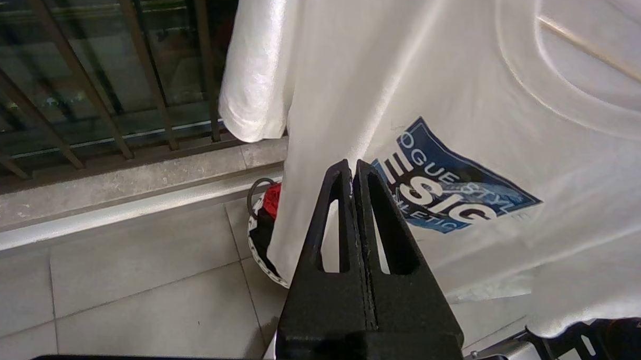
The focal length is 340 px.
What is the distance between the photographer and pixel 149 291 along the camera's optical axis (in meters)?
1.007

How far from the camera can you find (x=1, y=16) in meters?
0.557

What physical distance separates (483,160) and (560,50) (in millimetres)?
95

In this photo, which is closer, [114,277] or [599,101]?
[599,101]

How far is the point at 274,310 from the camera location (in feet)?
3.507

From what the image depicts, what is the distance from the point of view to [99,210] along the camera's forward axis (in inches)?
33.78

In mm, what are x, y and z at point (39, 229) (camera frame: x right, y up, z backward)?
(-742, -131, -887)

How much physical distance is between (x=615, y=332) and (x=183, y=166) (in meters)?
0.962

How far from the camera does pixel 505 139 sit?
9.96 inches

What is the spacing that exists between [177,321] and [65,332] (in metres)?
0.301

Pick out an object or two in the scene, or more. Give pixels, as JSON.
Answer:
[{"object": "red cloth", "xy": [273, 199]}, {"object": "laundry basket", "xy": [260, 244]}]

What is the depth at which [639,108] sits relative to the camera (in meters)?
0.203

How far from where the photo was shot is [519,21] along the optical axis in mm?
199

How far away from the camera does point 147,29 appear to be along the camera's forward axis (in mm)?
680

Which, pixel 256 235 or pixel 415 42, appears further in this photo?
pixel 256 235

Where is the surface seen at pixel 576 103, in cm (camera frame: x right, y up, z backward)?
(16.0, 4.8, -21.1)

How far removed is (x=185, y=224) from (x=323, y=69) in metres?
0.917

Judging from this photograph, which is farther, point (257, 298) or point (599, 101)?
point (257, 298)
